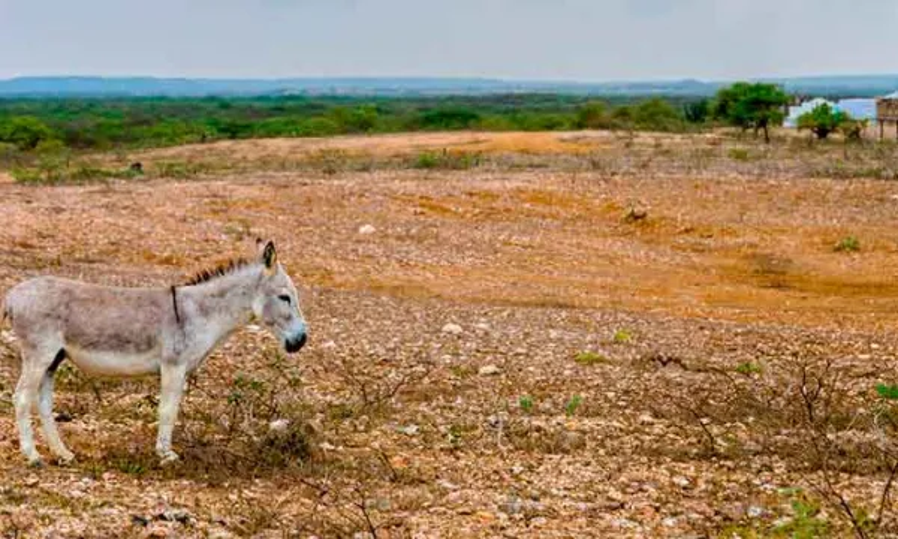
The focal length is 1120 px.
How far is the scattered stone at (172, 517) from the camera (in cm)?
731.8
